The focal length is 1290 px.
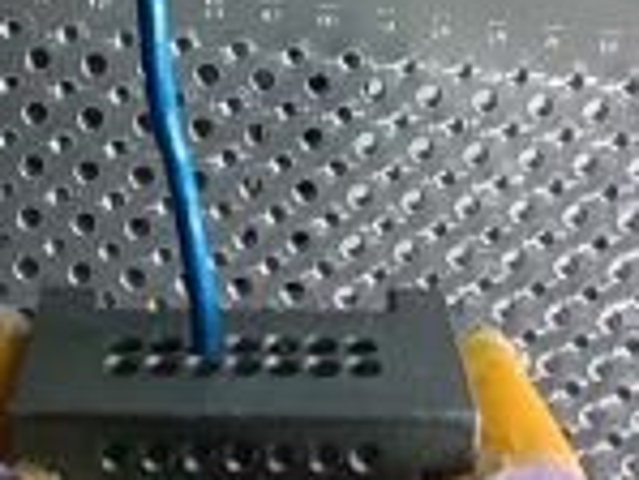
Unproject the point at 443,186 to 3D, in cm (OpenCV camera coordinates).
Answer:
(4.6, -2.0, 48.0)

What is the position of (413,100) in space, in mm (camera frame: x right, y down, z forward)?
(34, -50, 467)

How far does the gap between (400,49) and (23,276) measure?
164 mm

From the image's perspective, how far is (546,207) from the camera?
48.6 cm

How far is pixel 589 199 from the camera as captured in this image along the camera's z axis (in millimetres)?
486

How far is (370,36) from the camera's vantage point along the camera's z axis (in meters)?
0.457

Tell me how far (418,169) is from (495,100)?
1.46 inches

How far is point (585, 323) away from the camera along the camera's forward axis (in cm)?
50.4

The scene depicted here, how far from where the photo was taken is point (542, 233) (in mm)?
492

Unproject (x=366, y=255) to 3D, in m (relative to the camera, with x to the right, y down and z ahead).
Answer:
(0.018, 0.006, 0.486)

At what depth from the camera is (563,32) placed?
0.462 m

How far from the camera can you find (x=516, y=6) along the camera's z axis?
0.457 meters

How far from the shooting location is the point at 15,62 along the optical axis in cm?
44.9

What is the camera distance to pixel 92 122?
0.463 metres
